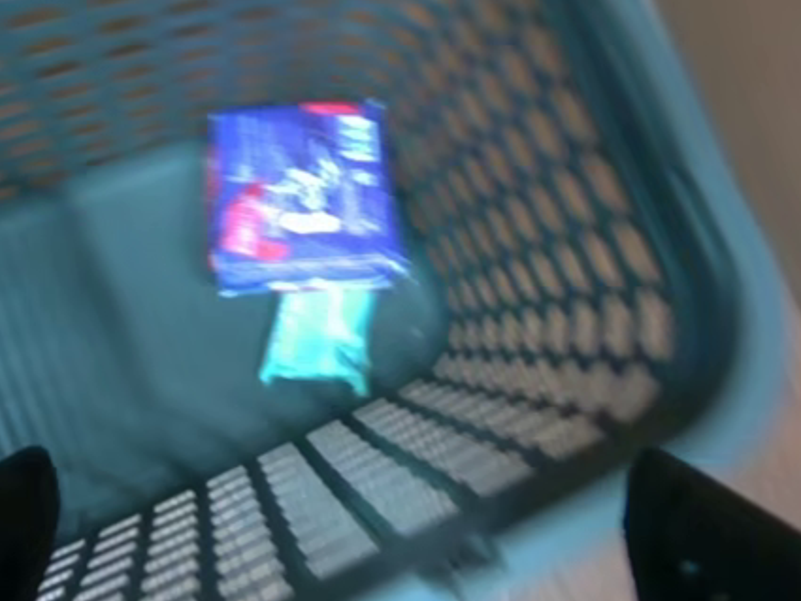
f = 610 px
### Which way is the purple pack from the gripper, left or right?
Left

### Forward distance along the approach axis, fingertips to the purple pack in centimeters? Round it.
~28 centimeters

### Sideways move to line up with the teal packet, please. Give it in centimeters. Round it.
Left by 1 centimeter

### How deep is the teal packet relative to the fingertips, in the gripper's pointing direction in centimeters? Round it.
~29 centimeters

